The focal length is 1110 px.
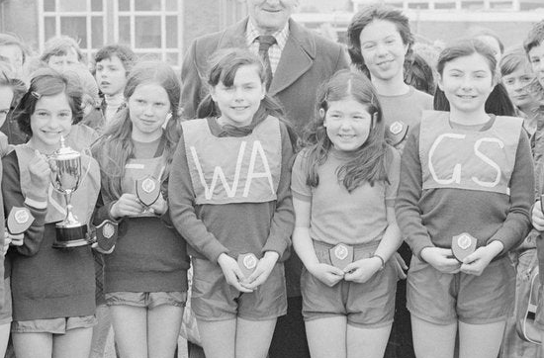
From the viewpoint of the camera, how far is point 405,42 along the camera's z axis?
4.74m

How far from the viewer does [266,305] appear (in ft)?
14.3

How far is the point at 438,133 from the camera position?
4.29 metres

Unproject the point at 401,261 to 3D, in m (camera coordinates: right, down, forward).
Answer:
(0.53, 0.34, 4.54)

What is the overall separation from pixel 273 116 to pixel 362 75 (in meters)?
0.40

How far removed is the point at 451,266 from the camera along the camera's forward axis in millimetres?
4150

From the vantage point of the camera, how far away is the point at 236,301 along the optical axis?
174 inches

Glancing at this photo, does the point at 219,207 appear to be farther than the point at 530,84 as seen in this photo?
No

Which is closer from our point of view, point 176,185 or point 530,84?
point 176,185

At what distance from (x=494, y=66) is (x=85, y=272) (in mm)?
1769

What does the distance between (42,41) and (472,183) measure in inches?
1575

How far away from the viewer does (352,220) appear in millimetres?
4324

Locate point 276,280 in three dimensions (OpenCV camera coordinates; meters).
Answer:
(0.02, 0.40, 4.40)

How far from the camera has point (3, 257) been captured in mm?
3937

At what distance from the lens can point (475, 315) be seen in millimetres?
4206

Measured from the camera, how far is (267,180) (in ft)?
14.3

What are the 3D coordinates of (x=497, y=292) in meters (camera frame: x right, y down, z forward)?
(0.86, 0.43, 4.22)

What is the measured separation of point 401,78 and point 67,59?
7.50ft

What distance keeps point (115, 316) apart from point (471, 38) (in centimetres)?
181

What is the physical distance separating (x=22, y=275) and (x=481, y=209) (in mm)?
1754
